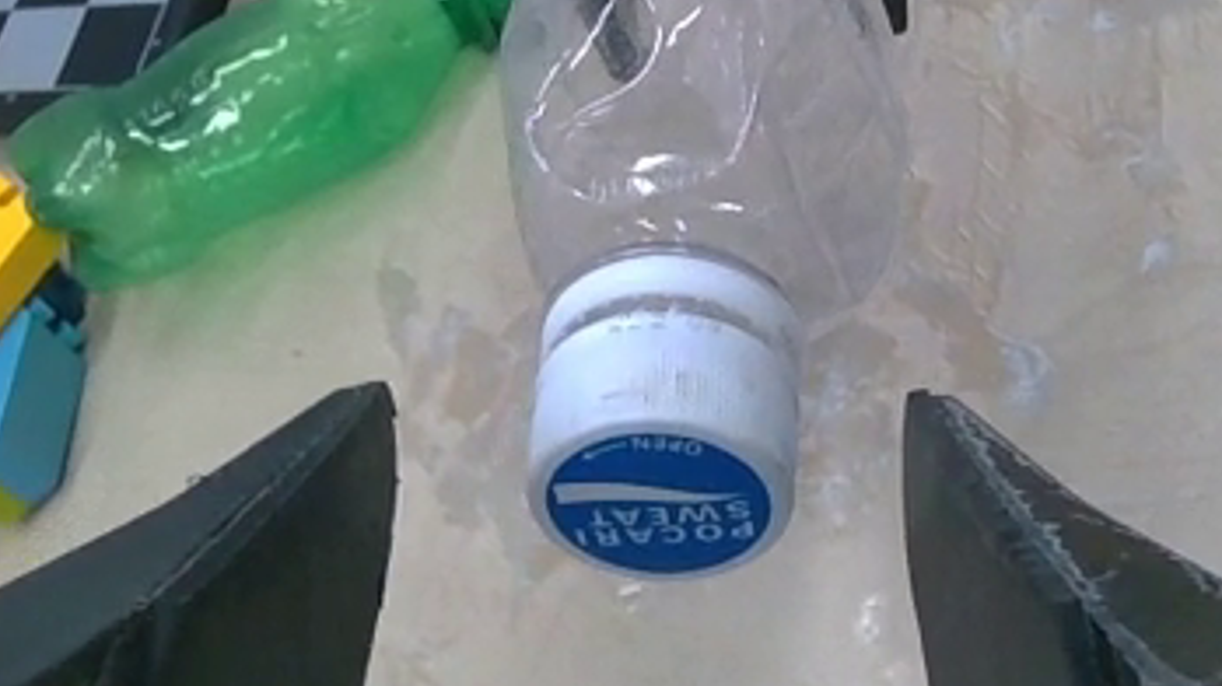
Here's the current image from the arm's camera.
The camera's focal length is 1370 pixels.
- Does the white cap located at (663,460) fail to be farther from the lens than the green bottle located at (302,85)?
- Yes
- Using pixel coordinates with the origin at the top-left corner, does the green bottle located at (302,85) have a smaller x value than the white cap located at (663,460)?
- Yes
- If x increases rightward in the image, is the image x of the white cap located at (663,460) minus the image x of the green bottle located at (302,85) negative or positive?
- Positive
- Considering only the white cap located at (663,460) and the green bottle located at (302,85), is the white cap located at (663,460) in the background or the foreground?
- The foreground
